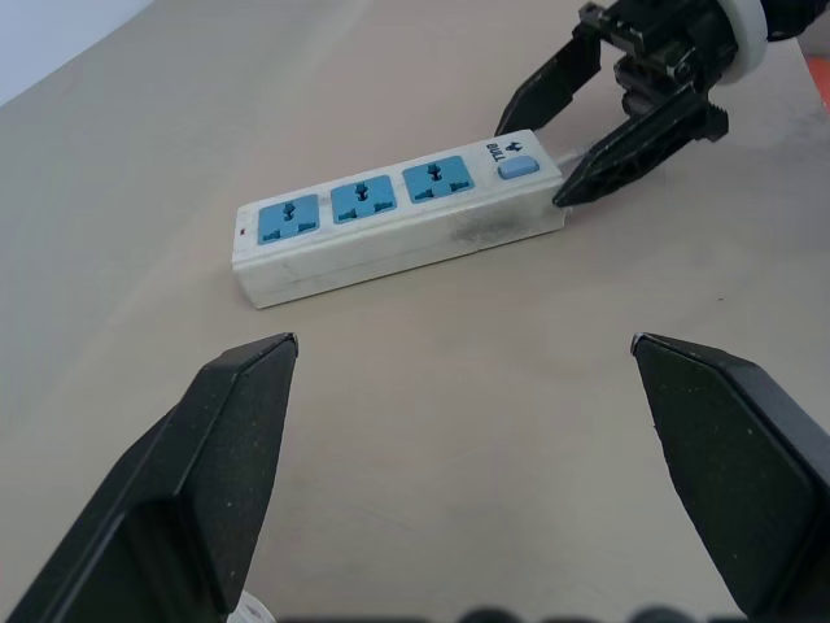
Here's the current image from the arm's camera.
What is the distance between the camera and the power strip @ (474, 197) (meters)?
Looks like 0.26 meters.
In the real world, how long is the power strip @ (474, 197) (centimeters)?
About 17 centimeters.
